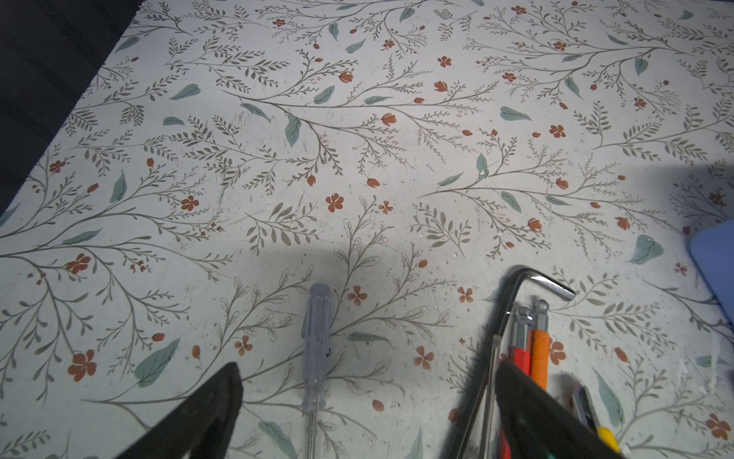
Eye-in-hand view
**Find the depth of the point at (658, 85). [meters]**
0.29 meters

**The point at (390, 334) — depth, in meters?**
0.19 meters

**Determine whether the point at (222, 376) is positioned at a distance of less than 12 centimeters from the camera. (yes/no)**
Yes

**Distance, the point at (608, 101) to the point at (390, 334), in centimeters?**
33 centimeters

